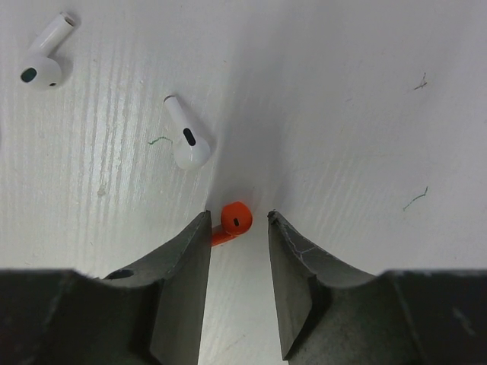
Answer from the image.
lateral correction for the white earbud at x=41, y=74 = left
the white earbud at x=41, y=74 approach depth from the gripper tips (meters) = 0.02
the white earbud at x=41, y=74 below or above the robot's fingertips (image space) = above
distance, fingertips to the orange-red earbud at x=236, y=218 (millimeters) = 2
